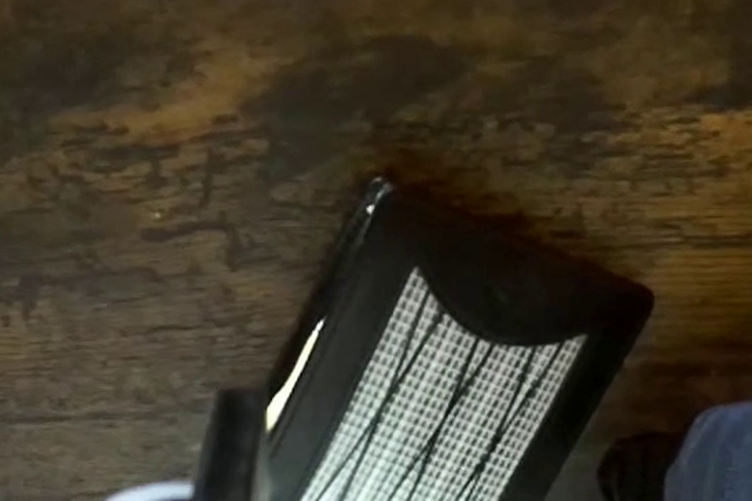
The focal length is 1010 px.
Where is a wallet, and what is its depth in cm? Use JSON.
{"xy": [458, 395], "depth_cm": 28.6}
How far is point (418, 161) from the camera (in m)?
0.292
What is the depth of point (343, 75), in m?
0.283
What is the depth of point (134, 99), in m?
0.285
